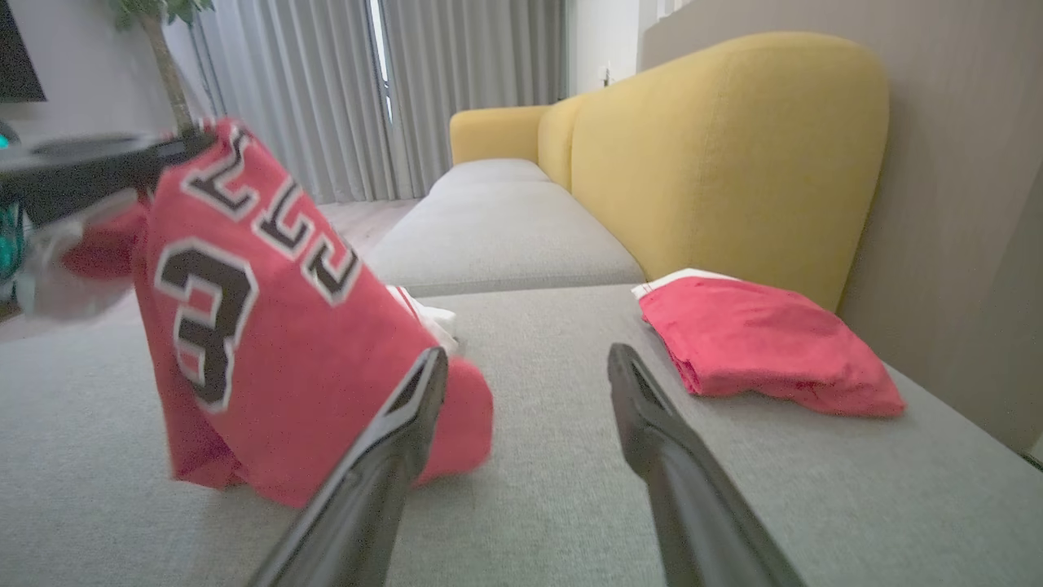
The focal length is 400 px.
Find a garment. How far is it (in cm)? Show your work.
Location: (288, 341)
Opposite edges: (161, 398), (340, 239)
Span in pixels = √((340 - 161)² + (398 - 239)²) = 239 px
Physical span ≈ 11.5 cm
Distance = focal length · physical span / span in pixels = 400 · 11.5 / 239 = 19.2 cm
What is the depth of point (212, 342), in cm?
17.6
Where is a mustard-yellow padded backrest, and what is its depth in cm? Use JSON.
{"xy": [729, 141], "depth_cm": 56.1}
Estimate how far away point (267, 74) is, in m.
3.148
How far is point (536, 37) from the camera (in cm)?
316.4
